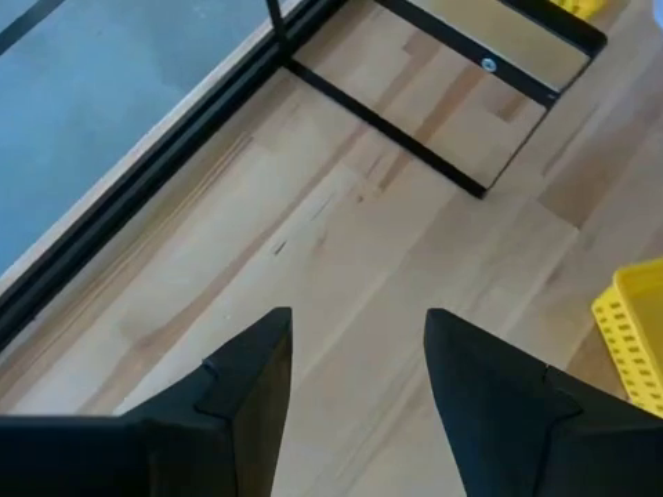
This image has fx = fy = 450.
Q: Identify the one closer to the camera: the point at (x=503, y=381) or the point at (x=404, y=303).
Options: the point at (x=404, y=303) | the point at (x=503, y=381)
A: the point at (x=503, y=381)
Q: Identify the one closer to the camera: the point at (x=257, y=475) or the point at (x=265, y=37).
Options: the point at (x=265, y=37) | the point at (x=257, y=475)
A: the point at (x=257, y=475)
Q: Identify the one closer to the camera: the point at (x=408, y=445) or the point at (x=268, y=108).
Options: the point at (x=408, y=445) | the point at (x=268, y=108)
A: the point at (x=408, y=445)
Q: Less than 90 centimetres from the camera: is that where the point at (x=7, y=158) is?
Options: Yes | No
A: No
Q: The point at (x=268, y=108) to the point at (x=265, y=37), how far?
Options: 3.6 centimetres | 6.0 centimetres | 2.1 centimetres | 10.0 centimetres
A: 6.0 centimetres
